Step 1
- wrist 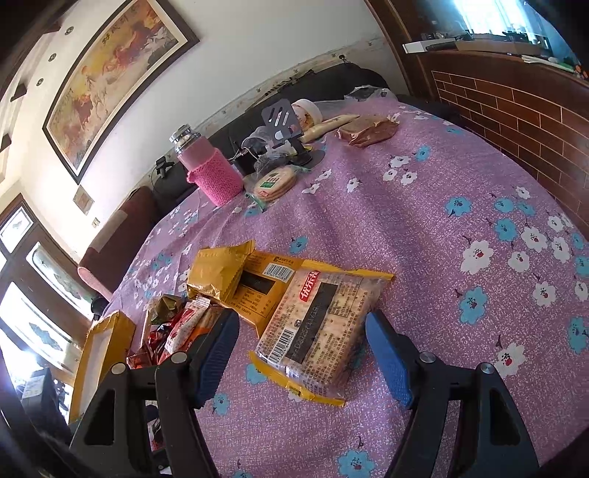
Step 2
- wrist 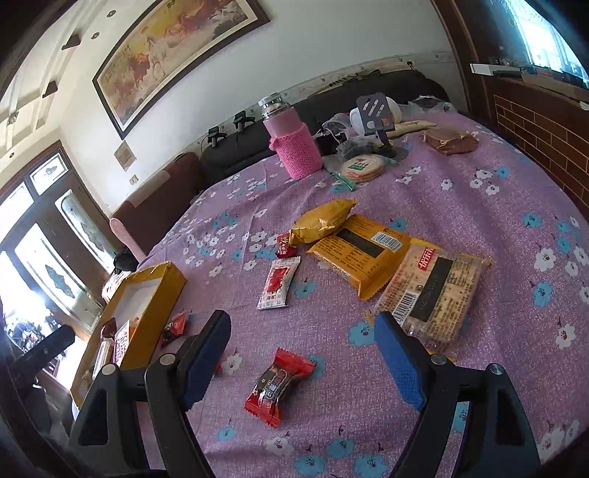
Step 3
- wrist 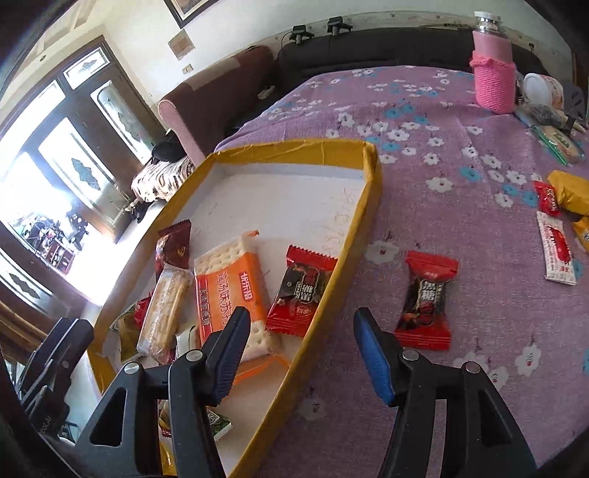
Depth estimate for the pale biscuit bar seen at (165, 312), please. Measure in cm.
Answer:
around 17.0 cm
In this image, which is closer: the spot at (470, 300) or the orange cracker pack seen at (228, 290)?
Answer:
the spot at (470, 300)
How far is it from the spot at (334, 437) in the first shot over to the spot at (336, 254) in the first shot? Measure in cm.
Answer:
around 14.9 cm
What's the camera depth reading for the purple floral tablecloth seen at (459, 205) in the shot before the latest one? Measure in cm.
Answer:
around 20.5 cm
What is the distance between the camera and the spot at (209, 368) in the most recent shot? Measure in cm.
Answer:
around 6.9 cm
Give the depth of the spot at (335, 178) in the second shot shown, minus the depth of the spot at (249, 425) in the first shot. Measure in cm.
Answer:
25.6 cm
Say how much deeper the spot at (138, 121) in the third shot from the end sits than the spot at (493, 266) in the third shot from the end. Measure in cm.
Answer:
around 115.8 cm
